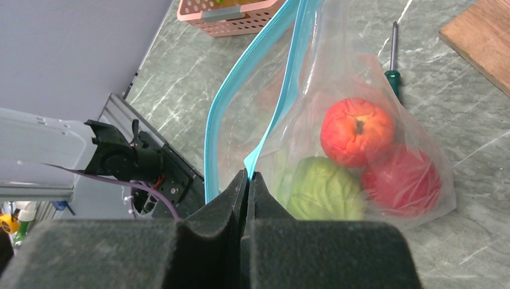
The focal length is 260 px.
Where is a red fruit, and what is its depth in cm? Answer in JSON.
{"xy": [400, 180], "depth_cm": 23.9}
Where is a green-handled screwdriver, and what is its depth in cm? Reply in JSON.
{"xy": [392, 74], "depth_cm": 31.2}
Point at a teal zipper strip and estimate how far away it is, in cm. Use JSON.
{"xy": [276, 26], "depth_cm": 15.2}
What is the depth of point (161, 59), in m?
0.60
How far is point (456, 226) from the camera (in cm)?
26.6
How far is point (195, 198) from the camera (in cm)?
45.5
